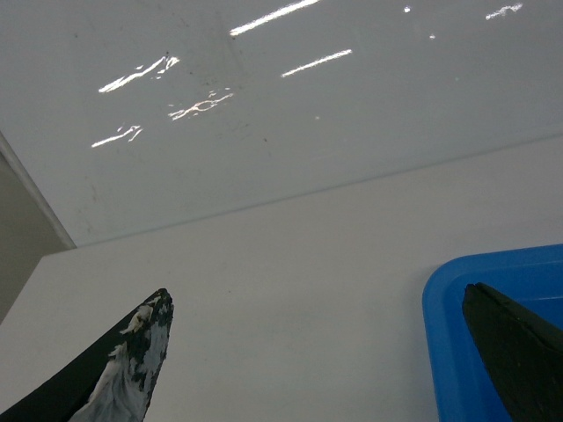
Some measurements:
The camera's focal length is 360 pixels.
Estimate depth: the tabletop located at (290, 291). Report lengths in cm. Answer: It's about 32.9 cm away.
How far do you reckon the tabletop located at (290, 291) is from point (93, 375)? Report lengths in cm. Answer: I'd say 26.9 cm.
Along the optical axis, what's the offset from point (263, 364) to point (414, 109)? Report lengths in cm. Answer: It's 5.7 cm deeper.
